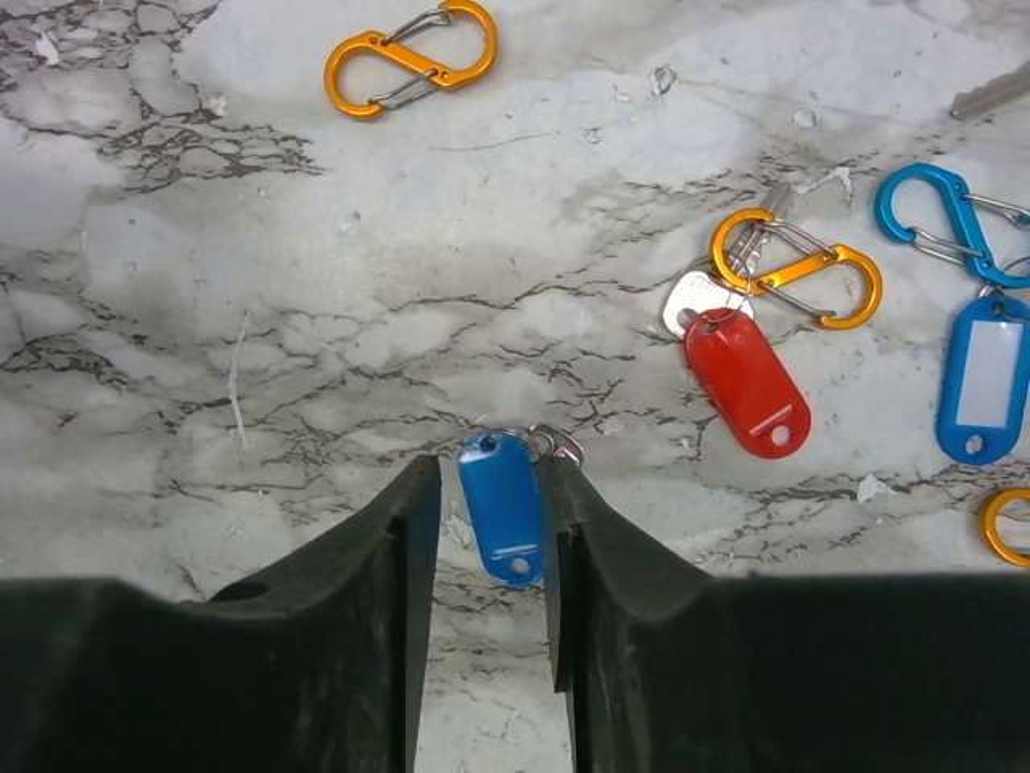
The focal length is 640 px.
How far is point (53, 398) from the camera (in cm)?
20.0
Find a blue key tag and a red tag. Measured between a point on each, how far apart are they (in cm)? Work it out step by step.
Blue key tag: pixel (988, 350), depth ~ 17.7 cm
Red tag: pixel (742, 374), depth ~ 18.1 cm
Difference in the image plane ~ 7.0 cm
Depth difference = 18.1 - 17.7 = 0.4 cm
Total distance = sqrt(difference in the image plane**2 + depth difference**2) = sqrt(7.0**2 + 0.4**2) = 7.0 cm
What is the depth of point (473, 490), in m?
0.188
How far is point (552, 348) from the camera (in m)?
0.188
